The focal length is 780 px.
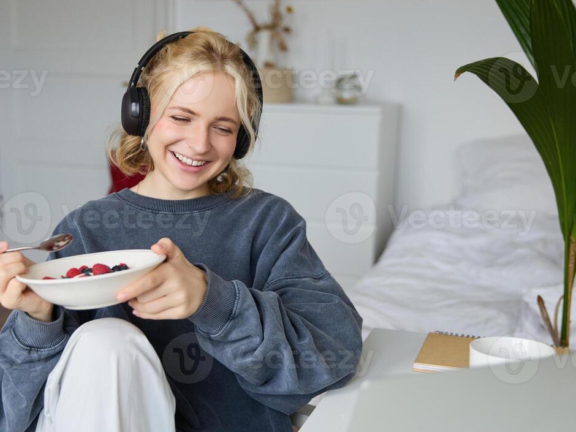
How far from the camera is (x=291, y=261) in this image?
114 centimetres

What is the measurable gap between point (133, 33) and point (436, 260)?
2068mm

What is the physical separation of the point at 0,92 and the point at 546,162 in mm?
3451

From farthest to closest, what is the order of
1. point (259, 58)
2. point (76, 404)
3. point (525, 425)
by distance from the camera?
point (259, 58) > point (76, 404) > point (525, 425)

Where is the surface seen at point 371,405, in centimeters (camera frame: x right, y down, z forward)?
(6, 13, 53)

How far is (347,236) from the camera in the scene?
3.35 metres

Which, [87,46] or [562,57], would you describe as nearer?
[562,57]

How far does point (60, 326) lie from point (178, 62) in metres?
0.47

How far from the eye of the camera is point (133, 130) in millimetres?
1247

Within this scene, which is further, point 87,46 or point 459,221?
point 87,46

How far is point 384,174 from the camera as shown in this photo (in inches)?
135

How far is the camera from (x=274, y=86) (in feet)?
11.3

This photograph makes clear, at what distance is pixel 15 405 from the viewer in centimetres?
92

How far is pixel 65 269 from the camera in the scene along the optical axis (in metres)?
0.93

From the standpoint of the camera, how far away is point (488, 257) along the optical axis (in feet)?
8.49

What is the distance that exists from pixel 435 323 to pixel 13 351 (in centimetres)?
137

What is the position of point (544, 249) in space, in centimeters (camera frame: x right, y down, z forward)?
(84, 11, 261)

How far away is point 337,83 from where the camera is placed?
3.41 m

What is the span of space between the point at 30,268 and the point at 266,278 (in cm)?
39

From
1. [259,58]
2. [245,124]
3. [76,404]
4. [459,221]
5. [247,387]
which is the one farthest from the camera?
[259,58]

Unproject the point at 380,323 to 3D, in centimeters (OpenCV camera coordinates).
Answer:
(24, 29, 209)

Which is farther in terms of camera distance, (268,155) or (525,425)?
(268,155)

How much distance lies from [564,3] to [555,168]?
0.24 m
